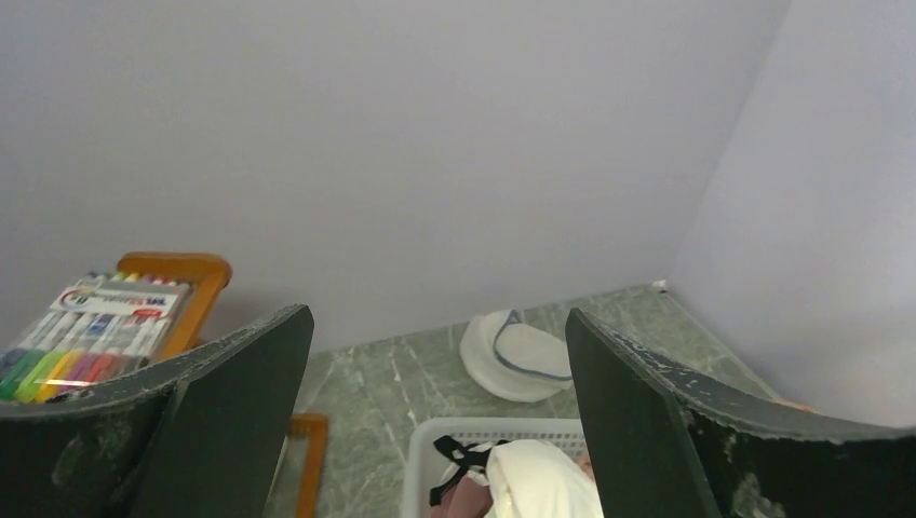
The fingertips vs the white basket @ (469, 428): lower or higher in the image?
Higher.
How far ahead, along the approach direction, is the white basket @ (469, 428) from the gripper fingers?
115 mm.
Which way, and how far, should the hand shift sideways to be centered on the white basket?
20 mm to the right.
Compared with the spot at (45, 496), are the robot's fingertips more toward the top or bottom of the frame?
Top.
